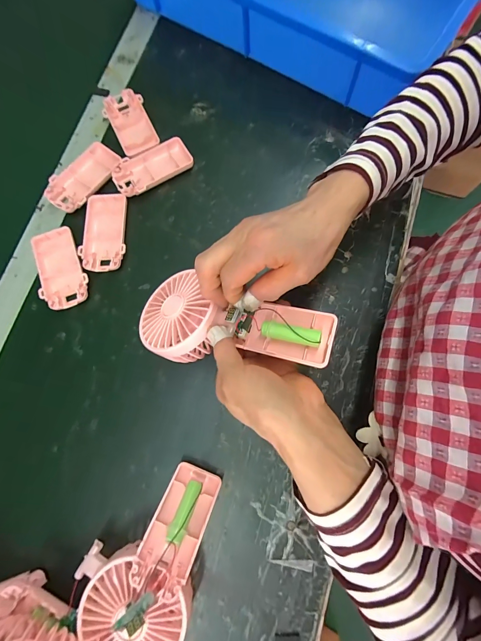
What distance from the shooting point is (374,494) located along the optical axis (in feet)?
0.688

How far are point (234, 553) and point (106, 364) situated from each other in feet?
0.754

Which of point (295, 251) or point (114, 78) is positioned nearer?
point (295, 251)

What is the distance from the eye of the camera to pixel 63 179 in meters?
0.364

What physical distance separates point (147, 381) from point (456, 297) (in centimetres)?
28.3

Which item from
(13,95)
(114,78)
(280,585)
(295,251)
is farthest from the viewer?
(13,95)

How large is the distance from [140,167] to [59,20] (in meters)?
0.419

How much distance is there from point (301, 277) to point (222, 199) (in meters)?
0.191

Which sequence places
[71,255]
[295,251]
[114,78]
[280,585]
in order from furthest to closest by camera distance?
[114,78] → [71,255] → [280,585] → [295,251]

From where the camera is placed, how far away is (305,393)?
0.219 metres

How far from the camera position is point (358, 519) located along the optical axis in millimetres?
197

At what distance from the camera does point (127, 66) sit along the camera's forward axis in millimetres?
408

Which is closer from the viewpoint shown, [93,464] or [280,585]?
[280,585]

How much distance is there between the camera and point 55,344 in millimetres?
334

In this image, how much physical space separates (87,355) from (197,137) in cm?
29.9

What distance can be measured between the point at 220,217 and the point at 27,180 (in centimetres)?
63.1

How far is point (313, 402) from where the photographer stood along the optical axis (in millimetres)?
217

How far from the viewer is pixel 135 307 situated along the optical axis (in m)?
0.338

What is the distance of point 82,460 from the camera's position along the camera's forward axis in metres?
0.308

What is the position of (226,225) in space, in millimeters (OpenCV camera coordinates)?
(-17, -115, 356)

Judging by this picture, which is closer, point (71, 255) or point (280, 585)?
point (280, 585)

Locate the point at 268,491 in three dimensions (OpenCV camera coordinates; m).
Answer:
(0.028, 0.172, 0.295)

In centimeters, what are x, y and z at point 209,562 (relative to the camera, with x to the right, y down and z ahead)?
(-2.9, 23.5, 28.5)
